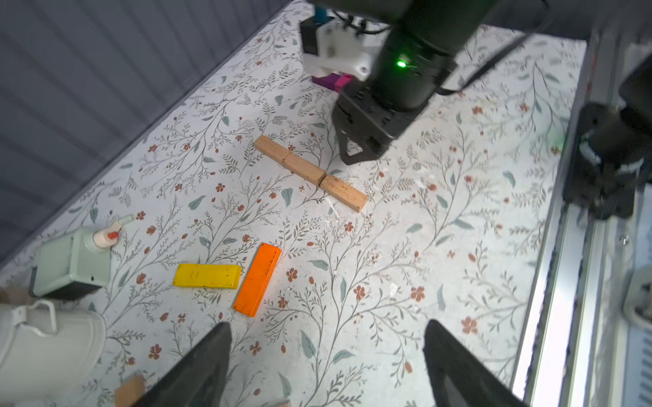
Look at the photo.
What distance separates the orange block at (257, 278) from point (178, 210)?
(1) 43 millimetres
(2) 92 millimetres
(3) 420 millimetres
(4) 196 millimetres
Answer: 4
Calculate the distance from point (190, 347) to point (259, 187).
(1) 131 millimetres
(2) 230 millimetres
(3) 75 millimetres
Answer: 2
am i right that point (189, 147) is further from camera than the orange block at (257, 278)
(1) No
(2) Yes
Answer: 2
